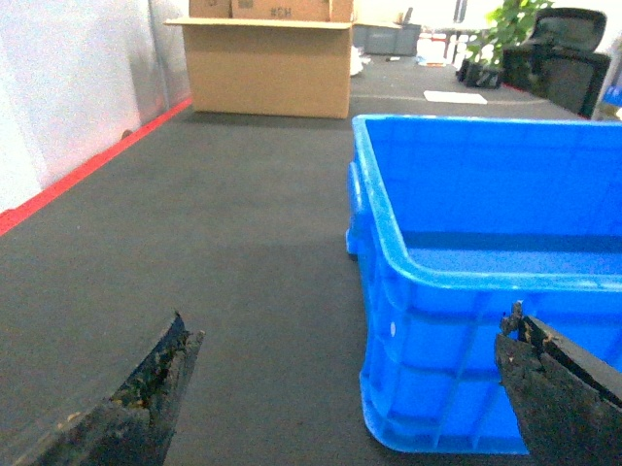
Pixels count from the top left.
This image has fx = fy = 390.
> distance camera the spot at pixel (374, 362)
29.2 centimetres
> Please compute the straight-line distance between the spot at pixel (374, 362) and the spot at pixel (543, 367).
21.6 centimetres
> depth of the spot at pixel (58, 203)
63.9 centimetres
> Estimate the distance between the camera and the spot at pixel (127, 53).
94.3 centimetres
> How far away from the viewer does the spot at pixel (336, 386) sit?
34.4 centimetres
